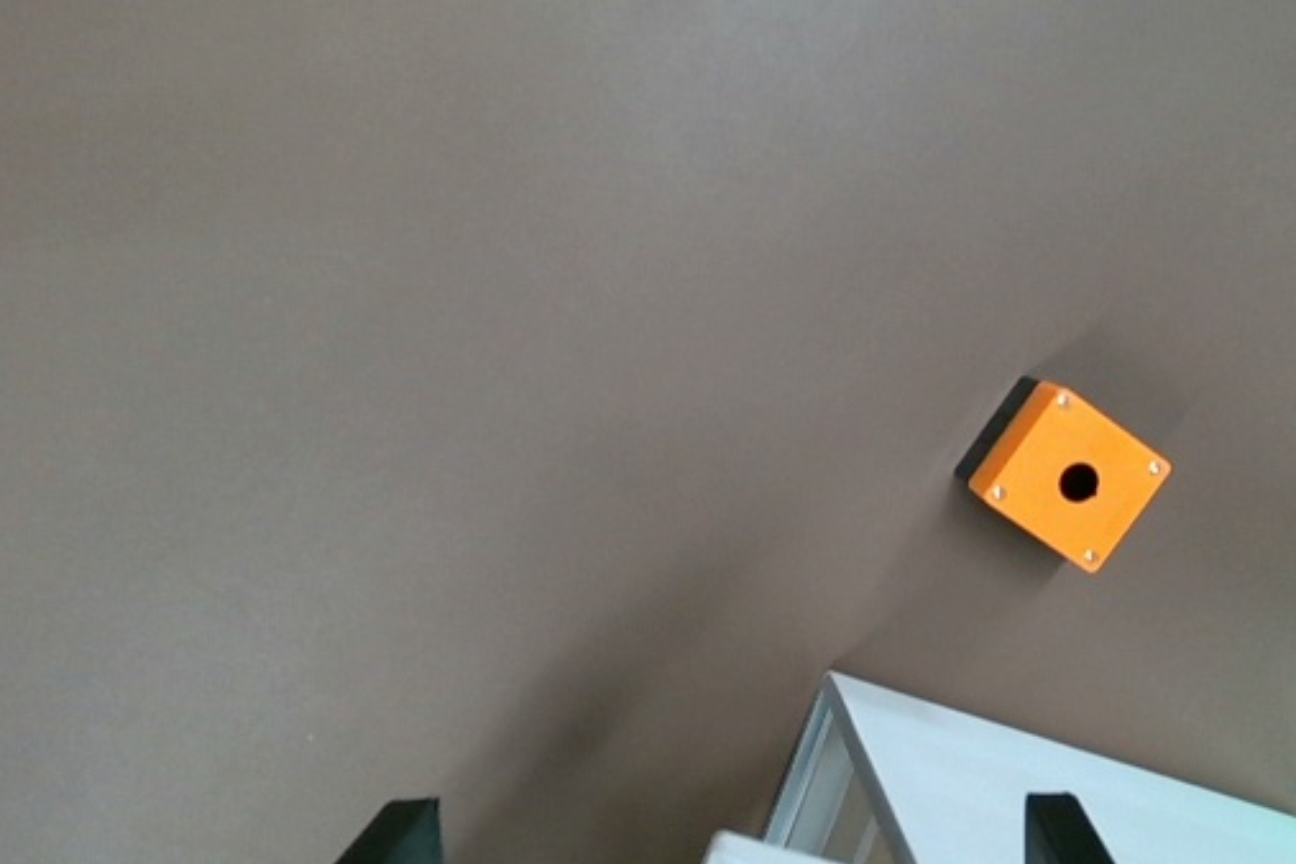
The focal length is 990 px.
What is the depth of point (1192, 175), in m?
0.553
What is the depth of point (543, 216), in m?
0.524
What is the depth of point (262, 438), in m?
0.532
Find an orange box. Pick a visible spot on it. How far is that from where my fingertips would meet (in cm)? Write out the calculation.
Where the fingertips would meet: at (733, 811), depth ≈ 16.4 cm
Orange box: at (1051, 461), depth ≈ 51.4 cm
Forward = object depth - fingertip depth = 51.4 - 16.4 = 35.0 cm
Right of the fingertips ≈ 14.2 cm
Down from the fingertips ≈ -5.5 cm
Distance = sqrt(forward^2 + right^2 + down^2) = sqrt(35.0^2 + 14.2^2 + (-5.5)^2) = 38.2 cm
